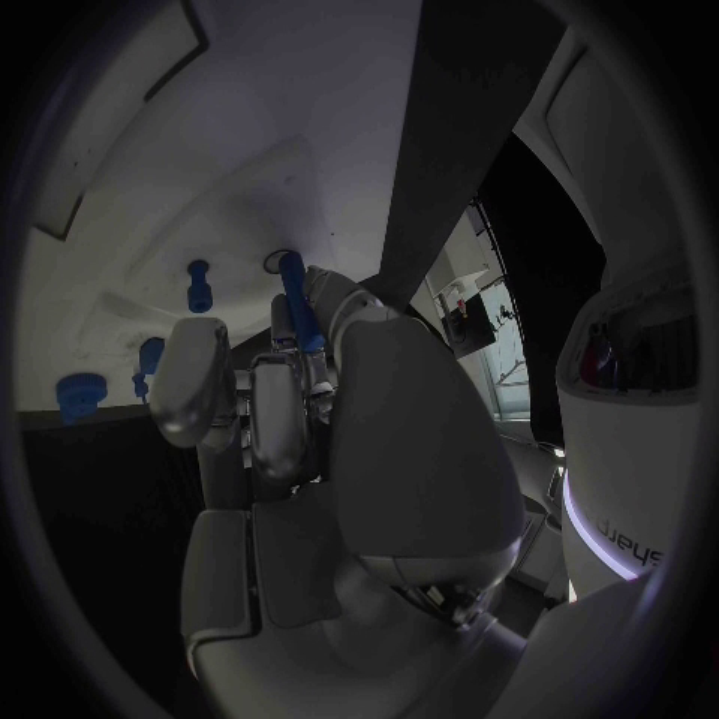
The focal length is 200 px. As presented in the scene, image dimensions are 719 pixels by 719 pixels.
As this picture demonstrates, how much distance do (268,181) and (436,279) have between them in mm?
1513

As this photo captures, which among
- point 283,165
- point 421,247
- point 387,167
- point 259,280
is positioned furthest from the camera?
point 421,247

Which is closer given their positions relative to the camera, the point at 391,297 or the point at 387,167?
the point at 387,167

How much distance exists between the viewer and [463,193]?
0.459 ft

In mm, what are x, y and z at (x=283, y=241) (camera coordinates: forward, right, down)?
(106, -41, -54)

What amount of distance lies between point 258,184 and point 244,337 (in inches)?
6.88

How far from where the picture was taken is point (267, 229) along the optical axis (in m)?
0.09

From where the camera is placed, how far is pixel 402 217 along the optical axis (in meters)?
0.14

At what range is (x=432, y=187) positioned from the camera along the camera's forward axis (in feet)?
0.40

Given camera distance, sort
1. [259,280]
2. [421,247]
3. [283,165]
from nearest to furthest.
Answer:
[283,165] < [259,280] < [421,247]

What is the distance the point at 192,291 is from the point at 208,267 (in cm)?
1.6

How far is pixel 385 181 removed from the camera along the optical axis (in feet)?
0.34

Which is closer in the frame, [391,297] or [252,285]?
[252,285]

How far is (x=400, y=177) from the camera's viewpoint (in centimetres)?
10.4

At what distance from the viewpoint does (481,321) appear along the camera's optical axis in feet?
4.55

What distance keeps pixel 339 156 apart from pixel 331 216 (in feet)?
0.12

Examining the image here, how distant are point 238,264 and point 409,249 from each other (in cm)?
17.0

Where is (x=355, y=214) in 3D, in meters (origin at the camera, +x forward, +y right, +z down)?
(0.121, 0.001, -0.076)

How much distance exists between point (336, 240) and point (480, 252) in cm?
163.8

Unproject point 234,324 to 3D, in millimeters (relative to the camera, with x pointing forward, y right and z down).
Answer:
(164, -109, -25)

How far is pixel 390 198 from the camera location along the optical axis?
0.389 ft

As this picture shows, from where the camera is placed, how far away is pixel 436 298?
1.50m

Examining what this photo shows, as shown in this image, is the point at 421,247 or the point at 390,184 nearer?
the point at 390,184
